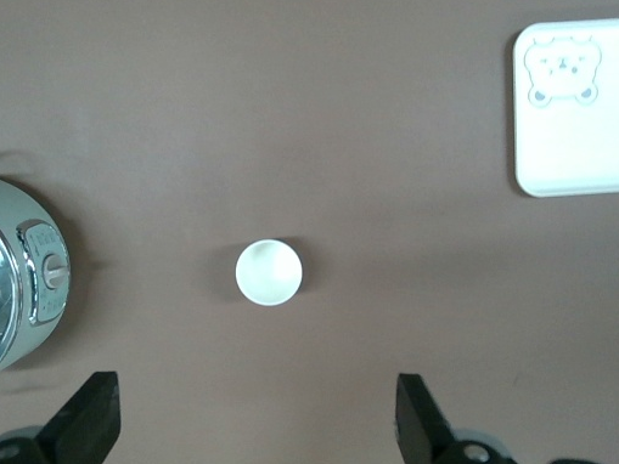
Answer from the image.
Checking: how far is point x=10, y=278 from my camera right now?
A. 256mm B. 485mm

B

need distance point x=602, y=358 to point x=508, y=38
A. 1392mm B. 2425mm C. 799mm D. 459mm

D

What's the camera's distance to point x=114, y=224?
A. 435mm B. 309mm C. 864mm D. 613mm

D

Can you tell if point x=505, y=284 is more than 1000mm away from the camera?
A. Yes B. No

B

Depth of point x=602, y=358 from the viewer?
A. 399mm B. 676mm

B

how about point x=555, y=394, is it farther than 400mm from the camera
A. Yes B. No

A

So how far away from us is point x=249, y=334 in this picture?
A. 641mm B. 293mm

A

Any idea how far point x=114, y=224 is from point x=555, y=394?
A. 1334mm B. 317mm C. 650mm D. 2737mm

C

